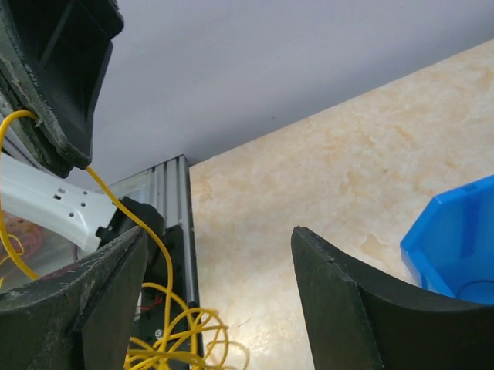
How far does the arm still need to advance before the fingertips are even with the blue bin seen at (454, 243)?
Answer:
0.097 meters
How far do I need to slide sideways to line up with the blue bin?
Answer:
right 0.238 meters
